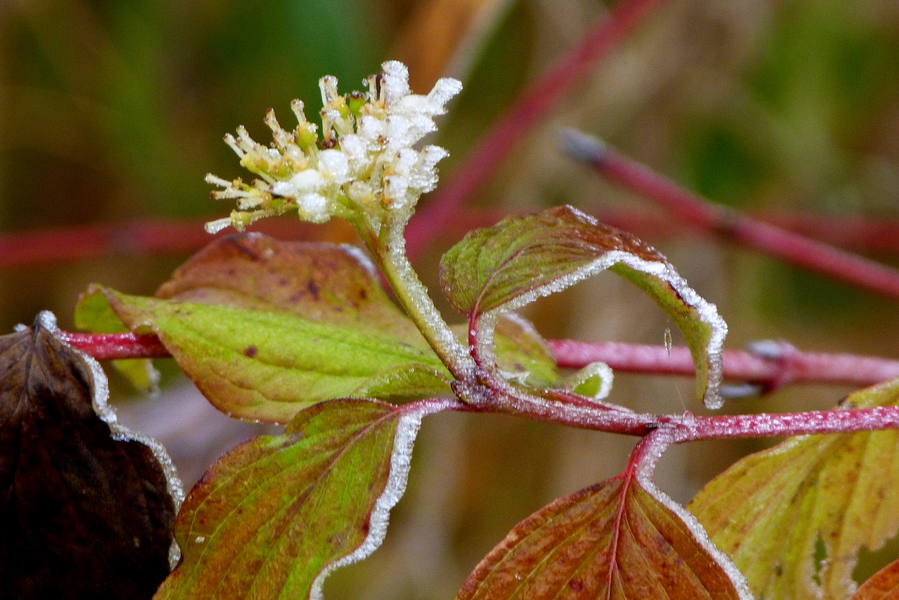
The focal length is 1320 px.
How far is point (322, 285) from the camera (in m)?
0.17
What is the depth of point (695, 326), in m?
0.14
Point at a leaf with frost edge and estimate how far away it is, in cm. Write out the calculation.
Pixel: (597, 267)
Edges: (440, 270), (726, 326)
Size in the image = sqrt((726 - 440)^2 + (326 - 270)^2) = 291 px
Physical size ≈ 3.0 cm
Depth = focal length * physical size / size in the image = 1320 * 3.0 / 291 = 13.6 cm
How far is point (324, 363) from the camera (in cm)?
15.0
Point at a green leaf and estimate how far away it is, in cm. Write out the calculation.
Pixel: (276, 355)
Edges: (117, 315), (449, 388)
Size in the image = sqrt((449 - 117)^2 + (388 - 315)^2) = 340 px
Physical size ≈ 3.9 cm
Depth = focal length * physical size / size in the image = 1320 * 3.9 / 340 = 15.1 cm
